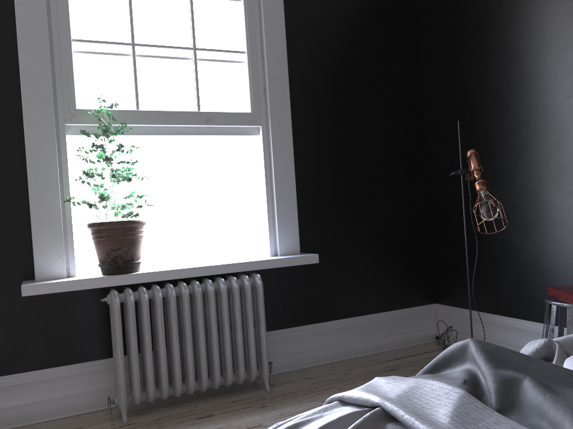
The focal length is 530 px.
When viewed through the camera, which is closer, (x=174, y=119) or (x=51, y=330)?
(x=51, y=330)

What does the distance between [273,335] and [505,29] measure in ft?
9.43

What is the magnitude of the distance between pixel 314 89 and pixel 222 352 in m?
2.19

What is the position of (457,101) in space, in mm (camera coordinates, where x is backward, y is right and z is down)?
(-4400, 1411, -937)

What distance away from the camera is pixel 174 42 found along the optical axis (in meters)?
3.77

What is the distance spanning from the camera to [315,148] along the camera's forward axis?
432 centimetres

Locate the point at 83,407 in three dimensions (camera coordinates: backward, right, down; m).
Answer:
(-3.50, -1.34, 1.27)

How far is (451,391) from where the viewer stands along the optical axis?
1398 mm

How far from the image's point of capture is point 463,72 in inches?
170

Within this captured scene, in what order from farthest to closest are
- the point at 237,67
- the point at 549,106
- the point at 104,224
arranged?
1. the point at 237,67
2. the point at 549,106
3. the point at 104,224

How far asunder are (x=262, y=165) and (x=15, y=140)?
5.49 ft

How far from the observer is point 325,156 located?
435 centimetres

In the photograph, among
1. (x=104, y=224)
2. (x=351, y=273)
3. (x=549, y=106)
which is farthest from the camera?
(x=351, y=273)

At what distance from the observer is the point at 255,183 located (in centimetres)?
443

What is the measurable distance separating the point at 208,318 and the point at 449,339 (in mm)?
2206

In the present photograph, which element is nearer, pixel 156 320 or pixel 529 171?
pixel 156 320

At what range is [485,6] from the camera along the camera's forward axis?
4072mm

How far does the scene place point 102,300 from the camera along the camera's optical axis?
3.34 meters

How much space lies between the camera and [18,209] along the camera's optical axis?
3410 mm

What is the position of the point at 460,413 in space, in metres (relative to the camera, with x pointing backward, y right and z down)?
(-1.28, 0.42, 0.48)

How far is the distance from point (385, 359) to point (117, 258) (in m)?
2.26

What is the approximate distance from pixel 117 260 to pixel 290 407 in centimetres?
144

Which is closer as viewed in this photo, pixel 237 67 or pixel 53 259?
pixel 53 259
